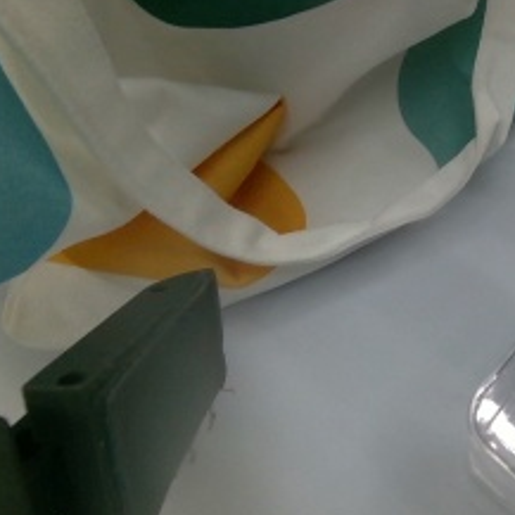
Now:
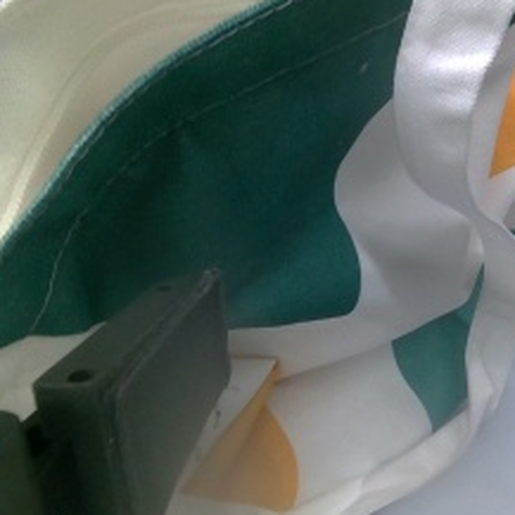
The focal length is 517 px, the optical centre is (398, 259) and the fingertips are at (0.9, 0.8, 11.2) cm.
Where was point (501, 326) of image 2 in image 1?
[508, 53]
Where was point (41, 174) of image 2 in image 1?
out of view
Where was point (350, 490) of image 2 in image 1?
[358, 224]
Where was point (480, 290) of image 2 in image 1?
[485, 9]
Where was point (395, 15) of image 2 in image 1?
out of view
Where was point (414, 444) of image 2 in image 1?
[420, 182]
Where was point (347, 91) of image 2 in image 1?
out of view
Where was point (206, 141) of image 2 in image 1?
out of view
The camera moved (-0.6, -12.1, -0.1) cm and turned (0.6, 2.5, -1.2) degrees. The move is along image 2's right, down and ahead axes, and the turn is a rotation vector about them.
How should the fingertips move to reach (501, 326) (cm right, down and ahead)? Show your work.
Same point in image 1: (508, 53)
Lens distortion: small
Corrected for the turn = (508, 53) rotated by (-0.6, -2.5, 1.2) degrees = (488, 63)
Shift in y = 63 − 326 = -263 px
Pixels from centre = 63 − 259 = -196 px
Depth = (focal length × move down − pixels from centre × move ahead) / shift = (517 × (-12.1) − (-196) × (-0.1)) / (-263) = (-6255.7 − 19.6) / (-263) = -6275.3 / (-263) = 23.9 cm
Right of the camera = (x − centre x) × depth / focal length = (501 − 398) × 23.9 / 517 = 4.8 cm
Down from the camera = (y − centre y) × depth / focal length = (326 − 259) × 23.9 / 517 = 3.1 cm
From the fingertips = (right, down, depth) − fingertips = (4.8, 3.1, 23.9) − (0.9, 0.8, 11.2) = (3.9, 2.3, 12.7) cm
If I closed now, would that point be between the fingertips? no
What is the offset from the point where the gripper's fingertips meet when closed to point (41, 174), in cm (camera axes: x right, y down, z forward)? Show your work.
Same point in image 1: out of view, so can't triangulate
Depth ≈ 12.1 cm
Right of the camera = (x − centre x) × depth / focal length = (41 − 398) × 12.1 / 517 = -8.4 cm
Down from the camera = (y − centre y) × depth / focal length = (174 − 259) × 12.1 / 517 = -2.0 cm
From the fingertips = (right, down, depth) − fingertips = (-8.4, -2.0, 12.1) − (0.9, 0.8, 11.2) = (-9.3, -2.8, 0.9) cm
If I closed now, would that point be between the fingertips? no
